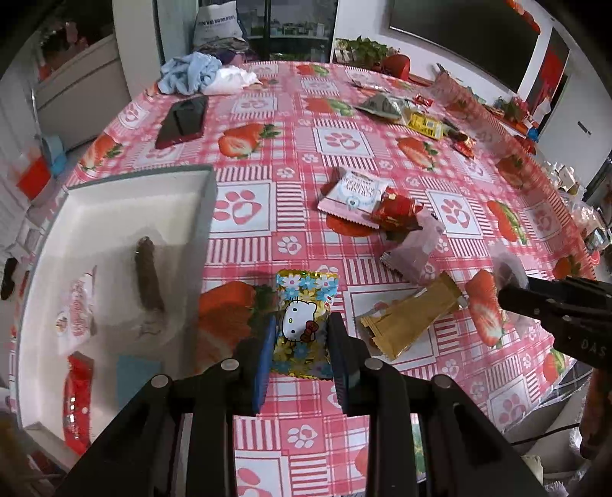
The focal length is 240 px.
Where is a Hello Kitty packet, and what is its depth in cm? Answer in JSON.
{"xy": [304, 323], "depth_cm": 11.4}
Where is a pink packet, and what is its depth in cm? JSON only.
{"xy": [417, 250], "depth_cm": 19.0}
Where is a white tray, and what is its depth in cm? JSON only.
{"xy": [115, 214], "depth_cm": 19.7}
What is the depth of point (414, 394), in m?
0.062
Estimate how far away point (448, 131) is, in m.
0.352
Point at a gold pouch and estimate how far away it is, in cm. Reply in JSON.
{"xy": [411, 323], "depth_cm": 15.8}
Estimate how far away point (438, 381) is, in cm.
6.1
